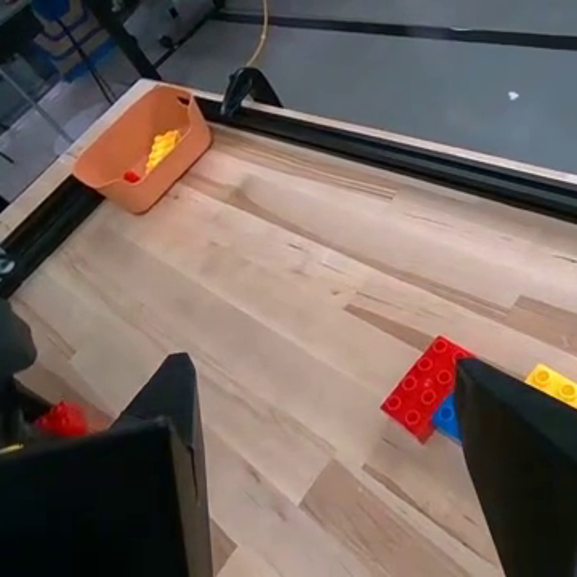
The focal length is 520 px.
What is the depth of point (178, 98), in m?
0.63
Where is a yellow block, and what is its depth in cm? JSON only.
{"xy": [550, 377], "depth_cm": 30.8}
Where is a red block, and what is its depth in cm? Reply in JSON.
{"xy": [412, 403], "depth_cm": 33.2}
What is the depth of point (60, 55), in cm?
332.6
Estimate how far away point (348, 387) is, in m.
0.38
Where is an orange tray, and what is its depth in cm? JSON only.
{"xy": [165, 111], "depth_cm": 65.0}
